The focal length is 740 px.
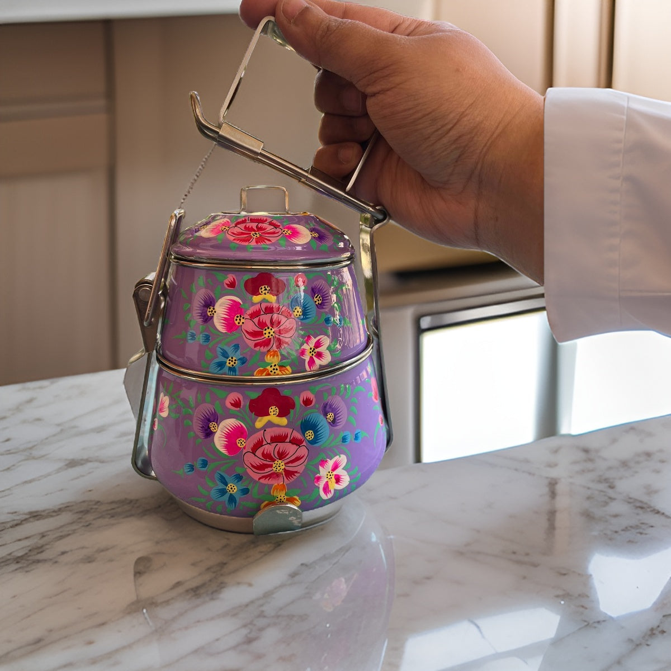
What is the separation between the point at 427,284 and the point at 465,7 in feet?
1.44

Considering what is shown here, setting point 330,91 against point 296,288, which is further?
point 330,91

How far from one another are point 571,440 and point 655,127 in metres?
0.29

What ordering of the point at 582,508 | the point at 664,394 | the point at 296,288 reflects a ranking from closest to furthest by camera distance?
the point at 296,288, the point at 582,508, the point at 664,394

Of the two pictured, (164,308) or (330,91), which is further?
(330,91)

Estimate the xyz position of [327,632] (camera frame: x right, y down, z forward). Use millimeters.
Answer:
(-4, 170, 422)

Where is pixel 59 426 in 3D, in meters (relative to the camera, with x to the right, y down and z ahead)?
(-0.27, 0.09, 0.73)

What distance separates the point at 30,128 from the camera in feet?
2.92

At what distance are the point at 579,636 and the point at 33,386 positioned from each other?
0.66 m

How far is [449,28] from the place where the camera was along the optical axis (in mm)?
630

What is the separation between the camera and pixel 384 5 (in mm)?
1086

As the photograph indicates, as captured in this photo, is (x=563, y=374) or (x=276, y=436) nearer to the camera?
(x=276, y=436)

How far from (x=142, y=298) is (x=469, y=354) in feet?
2.20

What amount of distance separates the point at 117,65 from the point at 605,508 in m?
0.76

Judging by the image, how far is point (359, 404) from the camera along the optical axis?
20.0 inches

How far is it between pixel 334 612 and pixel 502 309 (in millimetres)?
858

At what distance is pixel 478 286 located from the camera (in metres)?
1.25

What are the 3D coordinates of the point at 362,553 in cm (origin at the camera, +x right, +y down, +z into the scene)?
(2, 15, 51)

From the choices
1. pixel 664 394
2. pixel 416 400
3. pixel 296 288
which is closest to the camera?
pixel 296 288

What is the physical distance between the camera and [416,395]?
101 centimetres

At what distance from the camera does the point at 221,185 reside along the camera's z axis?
1028 mm

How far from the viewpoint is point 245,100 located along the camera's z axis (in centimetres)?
103

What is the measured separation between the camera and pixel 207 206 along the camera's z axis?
1.02m
